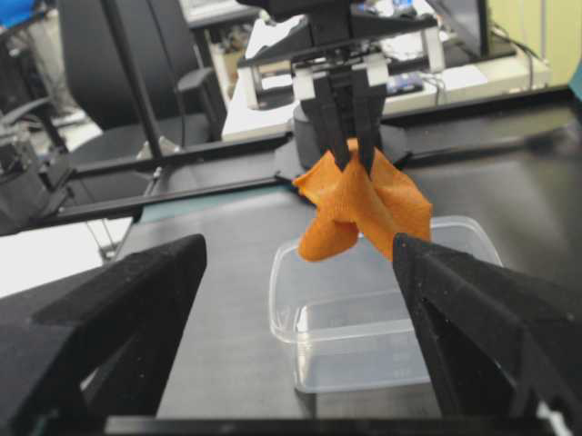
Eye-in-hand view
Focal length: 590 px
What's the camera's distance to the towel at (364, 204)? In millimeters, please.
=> 377 millimeters
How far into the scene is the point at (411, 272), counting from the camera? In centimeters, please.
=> 13.9 centimeters
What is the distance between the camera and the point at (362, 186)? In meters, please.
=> 0.382 meters
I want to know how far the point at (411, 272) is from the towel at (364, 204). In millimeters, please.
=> 241 millimeters
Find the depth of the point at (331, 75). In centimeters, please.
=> 41.0 centimeters
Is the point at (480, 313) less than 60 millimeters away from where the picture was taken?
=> no
